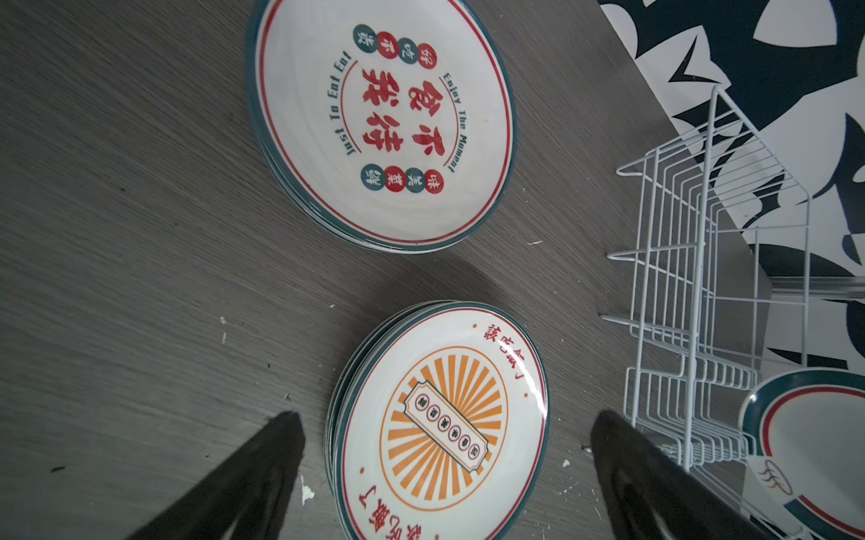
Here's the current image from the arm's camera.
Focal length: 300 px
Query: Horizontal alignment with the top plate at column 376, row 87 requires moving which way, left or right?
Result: Left.
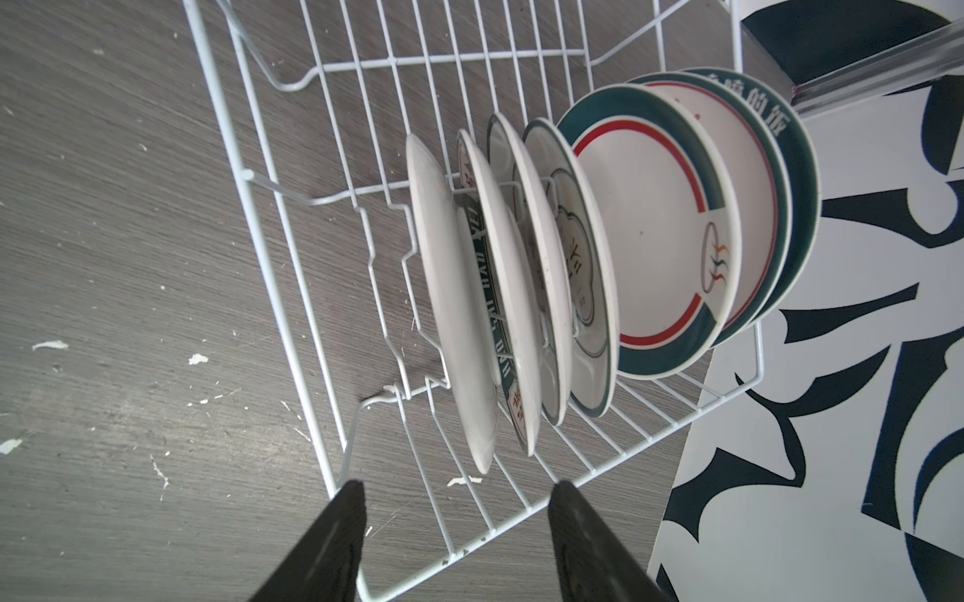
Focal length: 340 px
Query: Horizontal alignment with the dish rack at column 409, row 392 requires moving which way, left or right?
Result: Left.
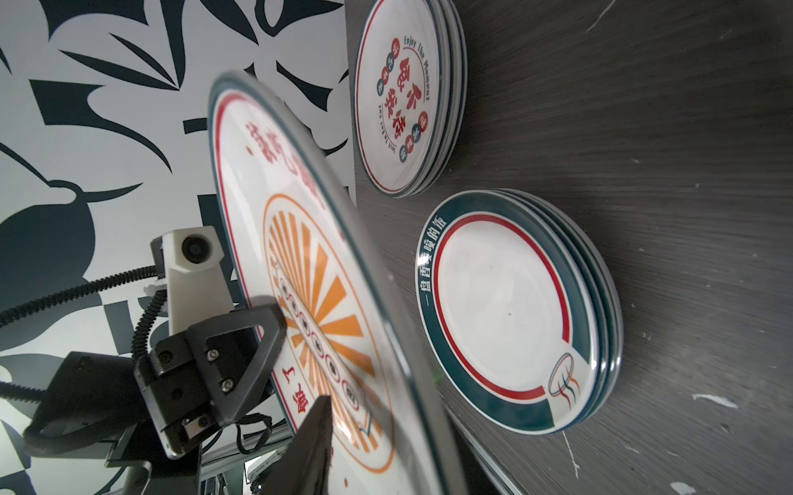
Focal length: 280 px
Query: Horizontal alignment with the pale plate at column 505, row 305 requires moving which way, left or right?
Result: Right.
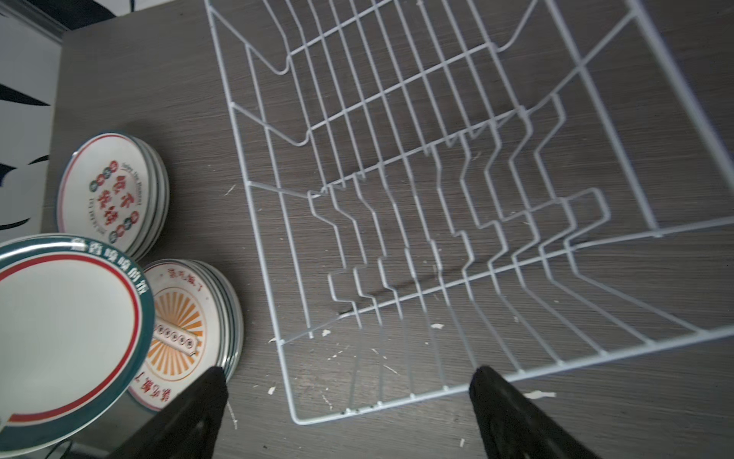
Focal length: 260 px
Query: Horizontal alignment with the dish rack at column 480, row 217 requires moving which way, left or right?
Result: Right.
